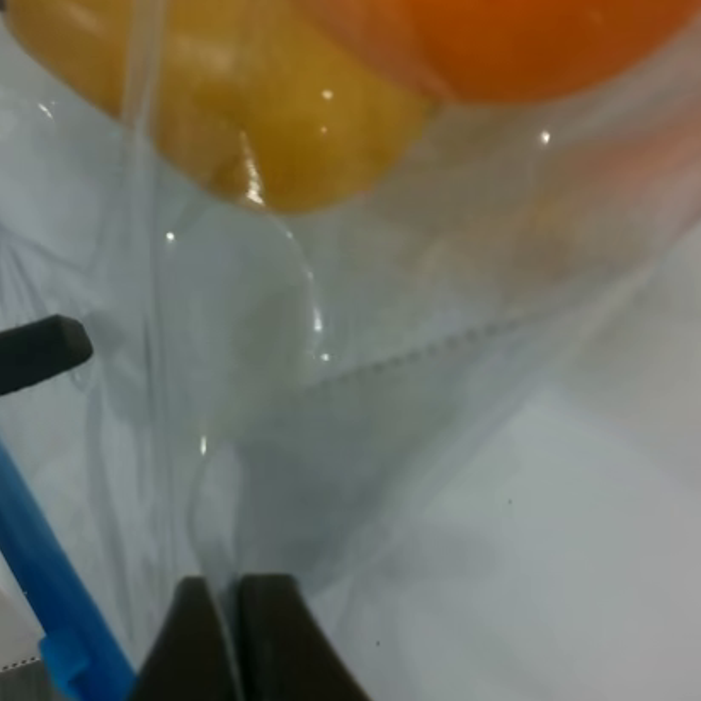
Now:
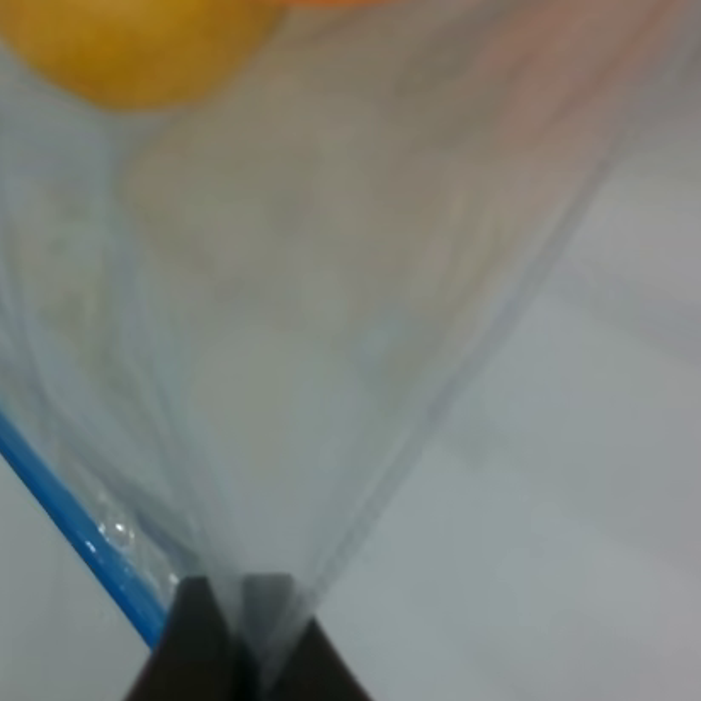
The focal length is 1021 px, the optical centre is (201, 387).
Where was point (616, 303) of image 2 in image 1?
out of view
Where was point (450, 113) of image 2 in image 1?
[700, 77]
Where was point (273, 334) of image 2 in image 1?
[465, 328]
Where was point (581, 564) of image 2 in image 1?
out of view
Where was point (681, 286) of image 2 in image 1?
out of view
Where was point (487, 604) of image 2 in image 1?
out of view
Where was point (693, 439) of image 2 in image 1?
out of view
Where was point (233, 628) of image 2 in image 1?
on the gripper
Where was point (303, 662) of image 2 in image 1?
on the gripper
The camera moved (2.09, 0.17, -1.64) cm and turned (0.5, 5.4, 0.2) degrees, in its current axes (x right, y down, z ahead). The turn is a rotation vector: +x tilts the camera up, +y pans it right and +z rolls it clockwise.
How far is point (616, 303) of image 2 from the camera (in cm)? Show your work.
Same point in image 1: out of view, so can't triangulate
Depth ≈ 18.4 cm
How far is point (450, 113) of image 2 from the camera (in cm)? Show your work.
Same point in image 1: (700, 77)
Lens distortion: small
Corrected for the turn = (700, 77) rotated by (-0.5, -5.4, -0.2) degrees = (584, 97)
Shift in x = 584 − 450 = 134 px
Pixels from centre = 584 − 201 = 383 px
Depth = (focal length × move right − pixels from centre × move ahead) ÷ shift = (1021 × 2.09 − 383 × (-1.64)) ÷ 134 = (2133.89 − (-628.12)) ÷ 134 = 2762.01 ÷ 134 = 20.6 cm
